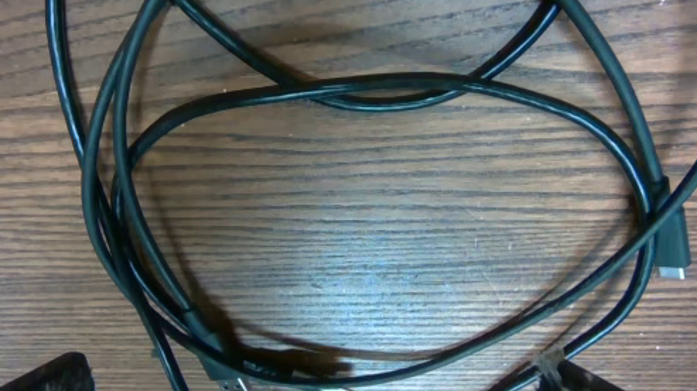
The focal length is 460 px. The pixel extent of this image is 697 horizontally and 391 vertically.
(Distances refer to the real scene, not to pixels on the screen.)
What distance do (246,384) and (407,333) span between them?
7.3 cm

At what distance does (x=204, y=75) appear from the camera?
0.497 feet

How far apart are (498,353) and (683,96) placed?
0.114 meters

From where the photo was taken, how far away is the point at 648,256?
16.8 cm

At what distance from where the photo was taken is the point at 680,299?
0.182 metres

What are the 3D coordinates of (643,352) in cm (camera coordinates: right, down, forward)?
(12.1, 6.4, 19.2)

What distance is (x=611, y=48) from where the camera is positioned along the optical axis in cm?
14.3

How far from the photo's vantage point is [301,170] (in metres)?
0.163

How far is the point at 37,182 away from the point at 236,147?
79mm

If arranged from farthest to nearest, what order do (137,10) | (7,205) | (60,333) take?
(60,333), (7,205), (137,10)

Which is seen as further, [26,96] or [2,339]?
[2,339]

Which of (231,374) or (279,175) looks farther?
(231,374)

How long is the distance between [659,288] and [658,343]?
0.089 feet

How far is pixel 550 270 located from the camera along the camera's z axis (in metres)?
0.178

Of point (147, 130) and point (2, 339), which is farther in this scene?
point (2, 339)

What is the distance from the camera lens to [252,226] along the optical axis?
0.172 m

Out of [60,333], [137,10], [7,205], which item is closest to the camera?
[137,10]

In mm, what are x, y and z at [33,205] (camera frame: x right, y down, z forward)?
(-122, 4, 169)

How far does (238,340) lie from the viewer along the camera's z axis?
7.55 inches

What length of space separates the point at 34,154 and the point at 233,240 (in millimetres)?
80

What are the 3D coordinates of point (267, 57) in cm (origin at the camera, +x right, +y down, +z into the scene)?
(-2.6, -4.5, 14.9)

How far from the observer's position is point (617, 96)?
0.505 feet
